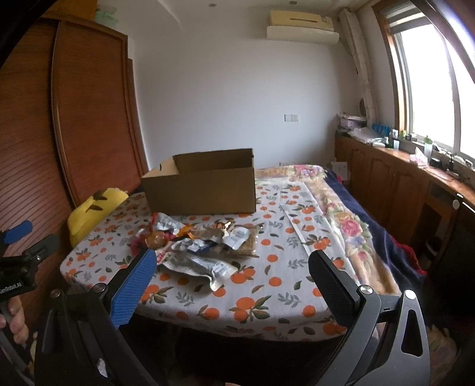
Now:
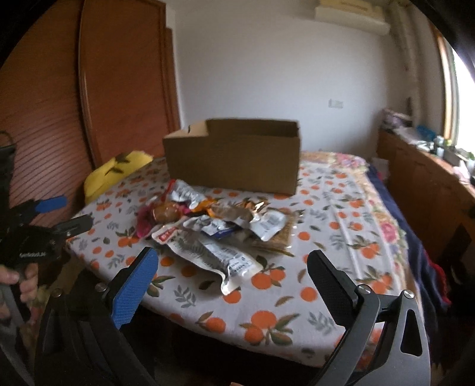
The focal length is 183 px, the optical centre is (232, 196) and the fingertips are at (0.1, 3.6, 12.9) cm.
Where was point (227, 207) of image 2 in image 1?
[203, 230]
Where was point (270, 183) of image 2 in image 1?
[234, 205]
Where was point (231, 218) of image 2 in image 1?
[207, 237]
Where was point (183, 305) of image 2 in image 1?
[185, 305]
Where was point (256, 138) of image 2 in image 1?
[218, 172]
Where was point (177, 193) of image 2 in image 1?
[161, 224]
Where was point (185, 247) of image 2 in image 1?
[177, 263]
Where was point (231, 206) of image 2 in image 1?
[205, 228]
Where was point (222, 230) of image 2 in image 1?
[202, 246]
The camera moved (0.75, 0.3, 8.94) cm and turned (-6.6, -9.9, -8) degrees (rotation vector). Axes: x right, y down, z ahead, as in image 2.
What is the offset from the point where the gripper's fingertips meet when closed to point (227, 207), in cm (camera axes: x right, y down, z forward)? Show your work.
Same point in image 1: (203, 230)
Lens distortion: small
Without the rotation = (203, 230) rotated by (6.6, 9.9, 8) degrees = (232, 206)
Shift in x = 232 − 227 = 5 px, too small to triangulate
Depth by eye ≈ 31.0 cm
Right of the camera = (x − centre x) × depth / focal length = (227 − 232) × 31.0 / 183 = -0.8 cm
Down from the camera = (y − centre y) × depth / focal length = (207 − 196) × 31.0 / 183 = 1.9 cm
Offset = (right, down, depth) − fingertips = (-0.8, 1.9, 31.0) − (0.1, 3.6, 12.9) = (-0.9, -1.7, 18.1) cm
Between the fingers? no
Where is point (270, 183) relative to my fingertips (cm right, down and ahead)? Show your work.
Same point in image 1: (234, 205)
Lens distortion: small
Without the rotation = (234, 205) rotated by (6.6, 9.9, 8) degrees = (266, 186)
Shift in x = 266 − 270 = -4 px, too small to triangulate
Depth by eye ≈ 37.1 cm
Right of the camera = (x − centre x) × depth / focal length = (270 − 232) × 37.1 / 183 = 7.7 cm
Down from the camera = (y − centre y) × depth / focal length = (183 − 196) × 37.1 / 183 = -2.6 cm
Offset = (right, down, depth) − fingertips = (7.7, -2.6, 37.1) − (0.1, 3.6, 12.9) = (7.6, -6.2, 24.2) cm
Between the fingers? no
